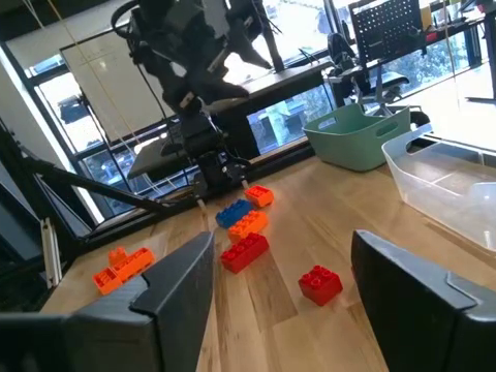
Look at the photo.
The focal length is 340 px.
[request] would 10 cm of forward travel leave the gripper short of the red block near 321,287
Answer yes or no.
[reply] yes
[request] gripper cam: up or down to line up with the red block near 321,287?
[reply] It has to go down to point at the red block near 321,287.
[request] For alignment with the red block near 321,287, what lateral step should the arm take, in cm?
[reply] Maybe 5.6 cm to the right.
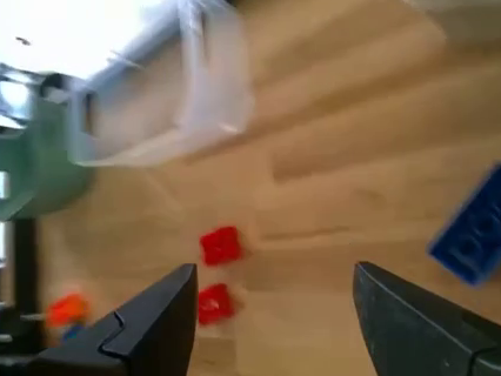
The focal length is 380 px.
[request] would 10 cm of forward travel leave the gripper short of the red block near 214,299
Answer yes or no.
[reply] yes
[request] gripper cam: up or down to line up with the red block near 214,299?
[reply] It has to go down to point at the red block near 214,299.
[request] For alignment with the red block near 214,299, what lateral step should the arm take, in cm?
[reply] Maybe 3.8 cm to the left.
